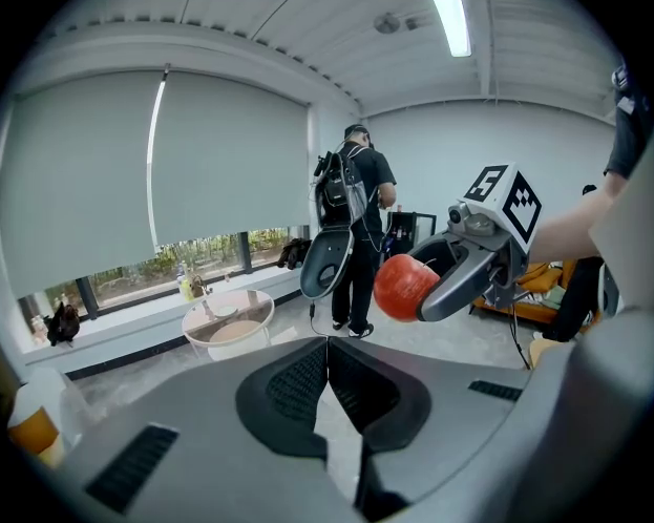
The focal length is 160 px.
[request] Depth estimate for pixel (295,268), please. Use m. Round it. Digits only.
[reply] 2.1
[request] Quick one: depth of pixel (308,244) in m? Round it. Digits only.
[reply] 2.3
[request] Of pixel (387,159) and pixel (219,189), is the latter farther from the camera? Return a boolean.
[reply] False
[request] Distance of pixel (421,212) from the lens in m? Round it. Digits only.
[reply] 2.3
